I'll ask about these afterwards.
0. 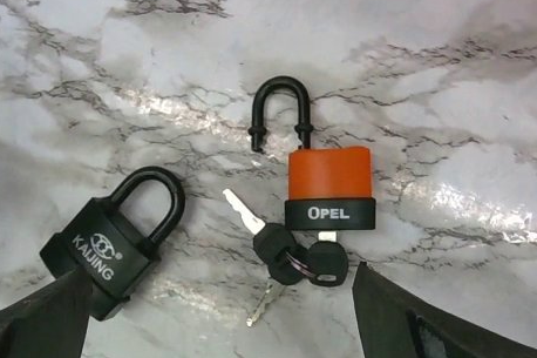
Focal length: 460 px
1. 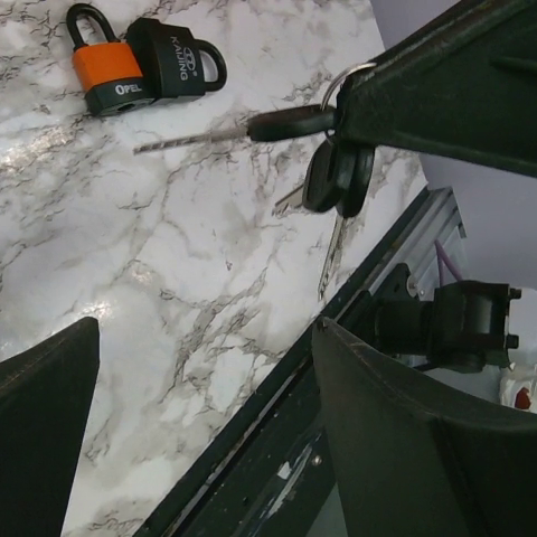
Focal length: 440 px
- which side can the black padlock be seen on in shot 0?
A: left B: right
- A
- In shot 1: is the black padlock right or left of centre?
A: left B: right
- A
